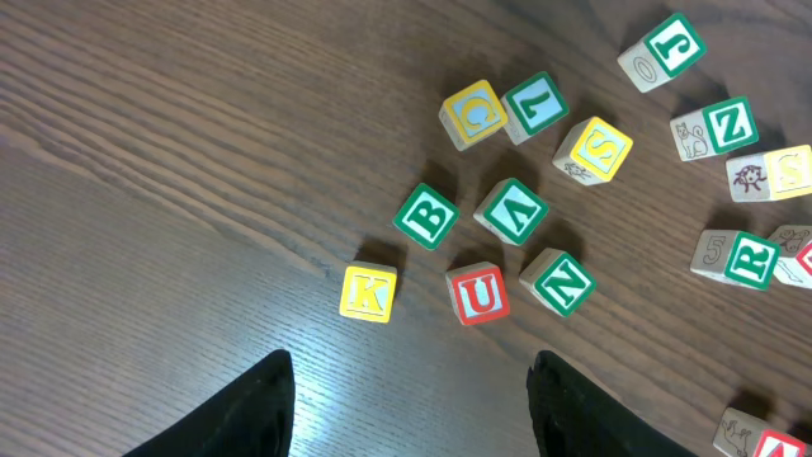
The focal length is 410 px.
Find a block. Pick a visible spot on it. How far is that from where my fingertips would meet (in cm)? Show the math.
Where the fingertips would meet: pixel (405, 375), depth ~ 9.5 cm
Block: pixel (511, 211), depth ~ 24.4 cm
Forward = object depth - fingertip depth = 24.4 - 9.5 = 14.9 cm
Right of the fingertips ~ 6.2 cm
Down from the fingertips ~ -4.4 cm
Total distance = sqrt(forward**2 + right**2 + down**2) = sqrt(14.9**2 + 6.2**2 + (-4.4)**2) = 16.7 cm
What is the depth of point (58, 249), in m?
0.27
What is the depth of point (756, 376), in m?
0.28
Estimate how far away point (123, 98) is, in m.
0.27
